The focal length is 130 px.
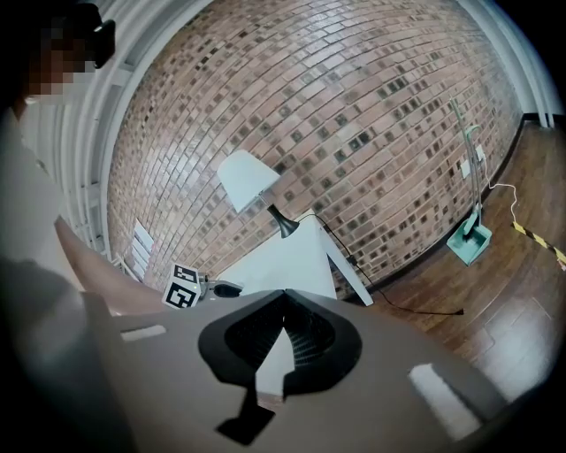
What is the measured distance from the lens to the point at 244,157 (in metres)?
0.42

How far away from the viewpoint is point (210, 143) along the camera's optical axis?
557 mm

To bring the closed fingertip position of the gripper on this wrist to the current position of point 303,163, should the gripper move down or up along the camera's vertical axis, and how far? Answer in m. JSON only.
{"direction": "up", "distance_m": 0.322}

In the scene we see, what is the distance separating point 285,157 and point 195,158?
491 mm

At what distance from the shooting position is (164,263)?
39.56 inches

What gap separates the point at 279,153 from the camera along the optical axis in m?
0.54

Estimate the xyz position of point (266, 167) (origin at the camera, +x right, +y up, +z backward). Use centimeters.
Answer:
(-6.0, 20.0, -44.2)

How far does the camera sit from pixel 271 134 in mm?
515

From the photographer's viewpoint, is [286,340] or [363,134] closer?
[286,340]

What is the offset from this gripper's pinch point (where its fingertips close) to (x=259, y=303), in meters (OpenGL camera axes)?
(-0.009, 0.002, 0.029)

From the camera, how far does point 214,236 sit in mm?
771

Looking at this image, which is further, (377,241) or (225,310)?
(377,241)

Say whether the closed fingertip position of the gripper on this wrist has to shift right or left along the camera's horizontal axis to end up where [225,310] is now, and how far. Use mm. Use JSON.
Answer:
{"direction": "left", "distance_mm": 27}

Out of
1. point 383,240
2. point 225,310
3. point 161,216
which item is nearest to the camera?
point 225,310

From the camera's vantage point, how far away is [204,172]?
24.47 inches

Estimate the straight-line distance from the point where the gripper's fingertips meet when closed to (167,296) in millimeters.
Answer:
240

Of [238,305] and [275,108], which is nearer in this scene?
[238,305]

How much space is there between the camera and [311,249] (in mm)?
317

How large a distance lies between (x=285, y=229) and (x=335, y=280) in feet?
1.64

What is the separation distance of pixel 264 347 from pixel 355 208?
0.64 m

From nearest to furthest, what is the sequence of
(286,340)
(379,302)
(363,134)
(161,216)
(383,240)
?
(286,340)
(363,134)
(383,240)
(379,302)
(161,216)

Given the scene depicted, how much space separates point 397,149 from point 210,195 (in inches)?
37.66

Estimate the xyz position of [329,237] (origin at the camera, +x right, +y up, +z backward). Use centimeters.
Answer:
(22.3, -6.2, -63.1)

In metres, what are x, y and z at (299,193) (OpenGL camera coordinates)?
(0.071, 0.145, -0.601)

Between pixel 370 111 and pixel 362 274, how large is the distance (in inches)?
33.59

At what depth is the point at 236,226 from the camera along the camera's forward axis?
0.72m

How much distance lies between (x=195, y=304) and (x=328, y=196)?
1.976 ft
